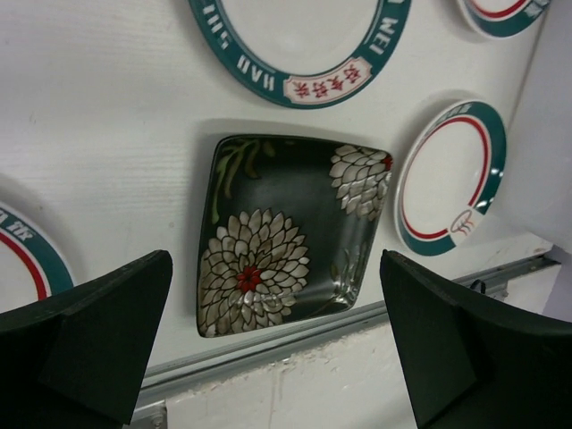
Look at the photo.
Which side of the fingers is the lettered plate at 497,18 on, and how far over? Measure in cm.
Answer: 23.2 cm right to line up with the lettered plate at 497,18.
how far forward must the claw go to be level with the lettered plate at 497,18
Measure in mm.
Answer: 323 mm or so.
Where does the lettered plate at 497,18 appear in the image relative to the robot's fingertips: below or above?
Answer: The lettered plate at 497,18 appears above the robot's fingertips in the image.
